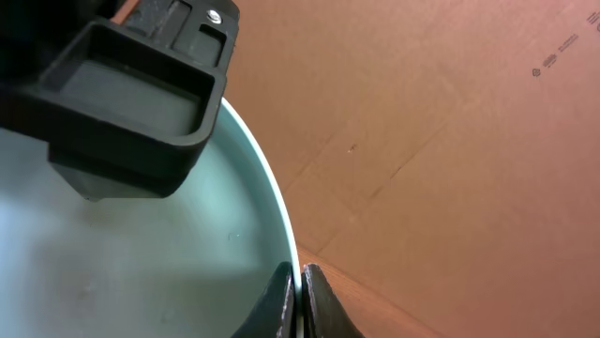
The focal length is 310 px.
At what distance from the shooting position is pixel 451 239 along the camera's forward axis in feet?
1.61

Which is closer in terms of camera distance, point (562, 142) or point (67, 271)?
point (67, 271)

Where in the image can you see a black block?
(132, 94)

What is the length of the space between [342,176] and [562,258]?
1.248ft

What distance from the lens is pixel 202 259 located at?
0.398 feet

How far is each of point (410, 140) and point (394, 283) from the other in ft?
0.82

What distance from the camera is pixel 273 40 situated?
42.1 centimetres

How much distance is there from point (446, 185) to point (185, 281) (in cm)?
43.7

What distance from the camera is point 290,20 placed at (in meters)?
0.41

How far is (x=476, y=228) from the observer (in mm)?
481

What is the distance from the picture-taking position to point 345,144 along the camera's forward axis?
1.499 feet

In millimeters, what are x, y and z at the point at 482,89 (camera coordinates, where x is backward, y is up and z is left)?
(-419, 108, -257)

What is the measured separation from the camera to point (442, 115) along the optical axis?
0.43 metres

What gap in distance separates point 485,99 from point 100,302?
48.0 cm

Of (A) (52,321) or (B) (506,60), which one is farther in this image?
(B) (506,60)

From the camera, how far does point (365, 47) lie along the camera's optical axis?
1.361ft

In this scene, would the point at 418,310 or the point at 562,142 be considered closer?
the point at 562,142

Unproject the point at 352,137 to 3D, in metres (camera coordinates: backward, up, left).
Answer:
(-0.453, 0.045, -0.081)
